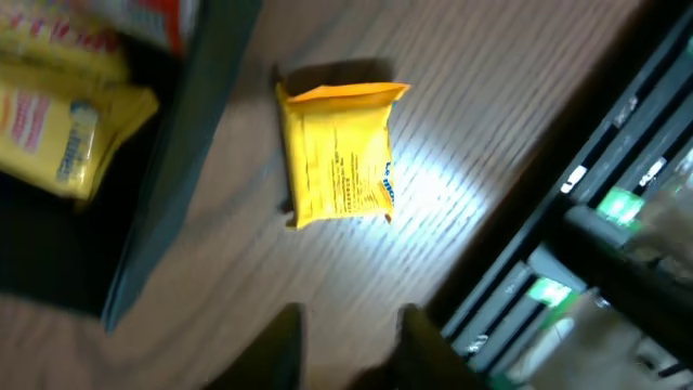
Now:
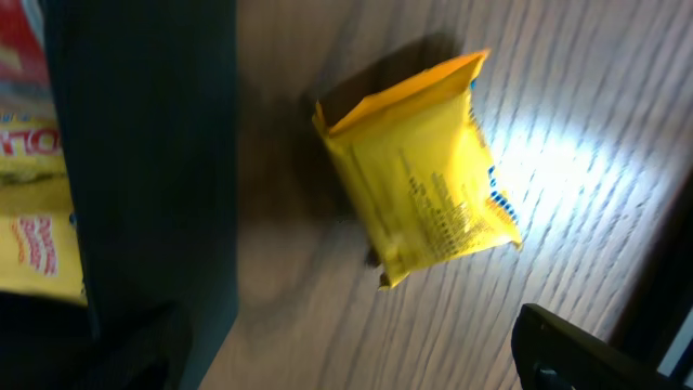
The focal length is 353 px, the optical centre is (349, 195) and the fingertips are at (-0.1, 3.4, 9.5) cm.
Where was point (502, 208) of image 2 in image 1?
[388, 192]
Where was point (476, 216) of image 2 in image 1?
[370, 190]
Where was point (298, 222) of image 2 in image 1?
[235, 163]
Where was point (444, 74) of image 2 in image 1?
[378, 90]
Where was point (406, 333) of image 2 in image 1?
[291, 273]
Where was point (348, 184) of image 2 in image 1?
[290, 142]
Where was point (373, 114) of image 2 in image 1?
[323, 98]
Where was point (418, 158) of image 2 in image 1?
[345, 139]
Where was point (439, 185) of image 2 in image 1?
[353, 161]
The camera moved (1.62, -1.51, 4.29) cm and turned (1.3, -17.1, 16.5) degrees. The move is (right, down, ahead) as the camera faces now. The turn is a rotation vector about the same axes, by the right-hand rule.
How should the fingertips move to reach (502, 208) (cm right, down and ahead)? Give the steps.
In image 1: (388, 192)
Lens distortion: small
Without the rotation = (388, 192) rotated by (-1.3, 17.1, -16.5) degrees = (499, 172)
Disparity in y = 172 - 208 = -36 px
Pixels from centre = 172 - 195 = -23 px
Depth = (focal length * move down - pixels from centre * move ahead) / disparity = (353 * (-1.51) - (-23) * 4.29) / (-36) = (-533.03 - (-98.67)) / (-36) = -434.36 / (-36) = 12.1 cm
Right of the camera = (x - centre x) * depth / focal length = (502 - 349) * 12.1 / 353 = 5.2 cm
Down from the camera = (y - centre y) * depth / focal length = (208 - 195) * 12.1 / 353 = 0.4 cm
From the fingertips = (right, down, depth) - fingertips = (5.2, 0.4, 12.1) - (-0.1, 3.4, 9.5) = (5.3, -3.0, 2.6) cm
Would the fingertips close on that exact spot? no
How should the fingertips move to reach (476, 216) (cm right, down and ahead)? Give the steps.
In image 1: (370, 190)
Lens distortion: small
Without the rotation = (370, 190) rotated by (-1.3, 17.1, -16.5) degrees = (478, 176)
Disparity in y = 176 - 216 = -40 px
Pixels from centre = 176 - 195 = -19 px
Depth = (focal length * move down - pixels from centre * move ahead) / disparity = (353 * (-1.51) - (-19) * 4.29) / (-40) = (-533.03 - (-81.51)) / (-40) = -451.52 / (-40) = 11.3 cm
Right of the camera = (x - centre x) * depth / focal length = (476 - 349) * 11.3 / 353 = 4.1 cm
Down from the camera = (y - centre y) * depth / focal length = (216 - 195) * 11.3 / 353 = 0.7 cm
From the fingertips = (right, down, depth) - fingertips = (4.1, 0.7, 11.3) - (-0.1, 3.4, 9.5) = (4.2, -2.7, 1.8) cm
Would the fingertips close on that exact spot? no
